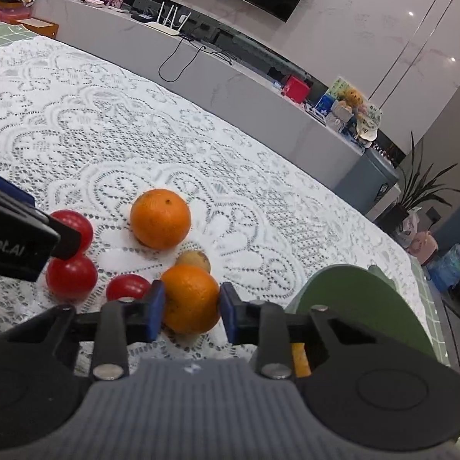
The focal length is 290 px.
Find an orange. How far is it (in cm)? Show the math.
Position in the image: (160, 217)
Opposite edges: (130, 219), (191, 219)
Size in the image = 191 - 130 = 61 px
Real size ≈ 4.6 cm
Distance from the camera = focal length * real size / size in the image = 290 * 4.6 / 61 = 21.9 cm
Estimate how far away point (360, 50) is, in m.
1.310
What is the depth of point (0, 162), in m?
0.209
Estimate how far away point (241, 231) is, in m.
0.290
